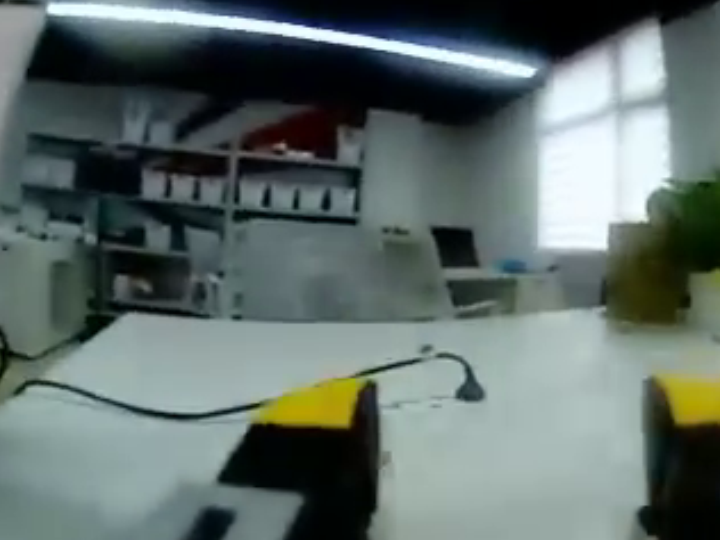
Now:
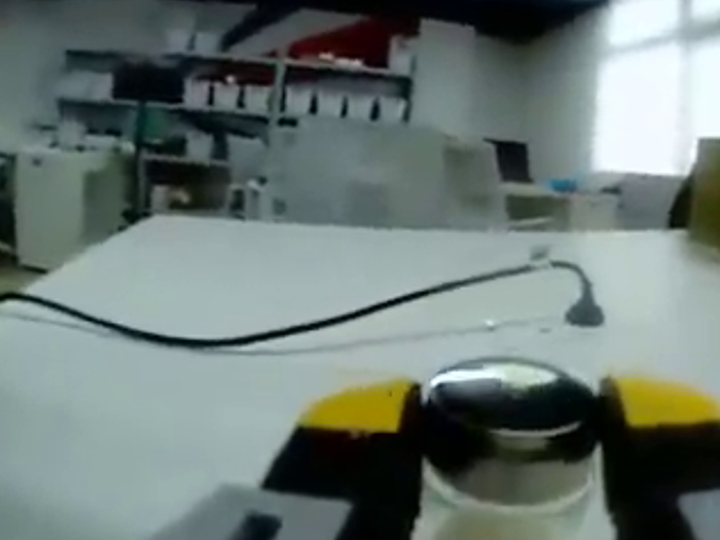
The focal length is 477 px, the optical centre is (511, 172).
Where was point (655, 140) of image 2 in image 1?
[595, 215]
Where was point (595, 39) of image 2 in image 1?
[534, 121]
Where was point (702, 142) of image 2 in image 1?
[612, 227]
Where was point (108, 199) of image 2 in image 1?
[73, 286]
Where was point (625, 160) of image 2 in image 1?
[568, 237]
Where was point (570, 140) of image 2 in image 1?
[515, 221]
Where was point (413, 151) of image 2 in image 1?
[355, 250]
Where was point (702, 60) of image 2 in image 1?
[635, 134]
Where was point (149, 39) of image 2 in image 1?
[106, 129]
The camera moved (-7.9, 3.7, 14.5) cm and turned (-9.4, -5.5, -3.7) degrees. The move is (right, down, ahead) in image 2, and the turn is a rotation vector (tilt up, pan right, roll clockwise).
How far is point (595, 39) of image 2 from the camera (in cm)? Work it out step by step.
Same point in image 1: (534, 121)
Lens distortion: small
Corrected for the turn = (534, 121) rotated by (9.4, 5.5, 3.7) degrees = (588, 42)
Shift in x = 588 - 595 = -7 px, too small to triangulate
Depth ≈ 456.1 cm
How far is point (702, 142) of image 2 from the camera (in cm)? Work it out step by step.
Same point in image 1: (612, 227)
Lens distortion: too large to triangulate
Depth ≈ 109.7 cm
